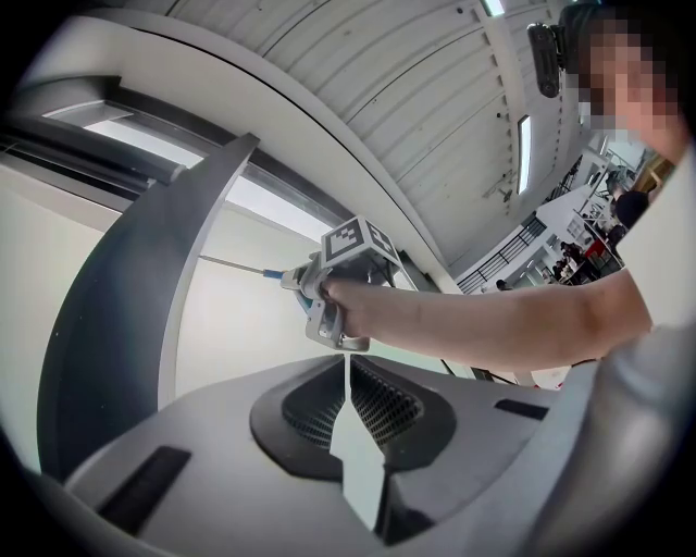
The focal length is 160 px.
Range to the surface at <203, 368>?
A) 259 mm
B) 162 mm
B
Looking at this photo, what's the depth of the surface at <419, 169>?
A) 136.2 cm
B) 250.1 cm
A
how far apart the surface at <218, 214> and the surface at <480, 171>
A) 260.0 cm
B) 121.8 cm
A
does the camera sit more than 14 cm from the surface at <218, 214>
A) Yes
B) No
A
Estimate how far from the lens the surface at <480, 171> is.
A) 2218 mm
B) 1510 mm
B
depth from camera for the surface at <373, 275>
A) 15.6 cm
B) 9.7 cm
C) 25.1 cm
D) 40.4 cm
C
